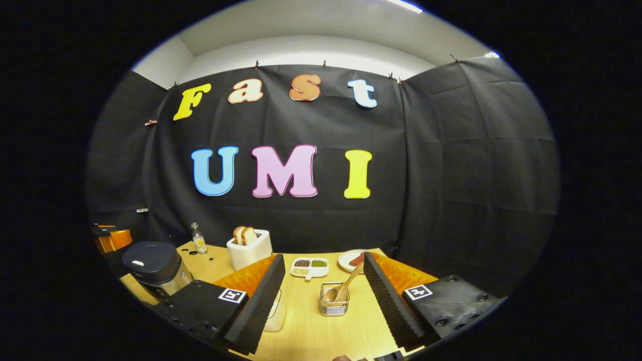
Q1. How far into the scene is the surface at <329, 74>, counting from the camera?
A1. 35.7 in

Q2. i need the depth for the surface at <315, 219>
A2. 34.6 in

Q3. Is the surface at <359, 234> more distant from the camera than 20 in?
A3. Yep

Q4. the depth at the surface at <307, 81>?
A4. 34.8 in

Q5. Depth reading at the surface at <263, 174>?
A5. 32.7 in

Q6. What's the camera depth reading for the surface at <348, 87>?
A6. 36.7 in

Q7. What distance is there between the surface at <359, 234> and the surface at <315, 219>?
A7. 11.8 in

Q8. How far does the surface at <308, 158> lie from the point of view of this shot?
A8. 34.4 in

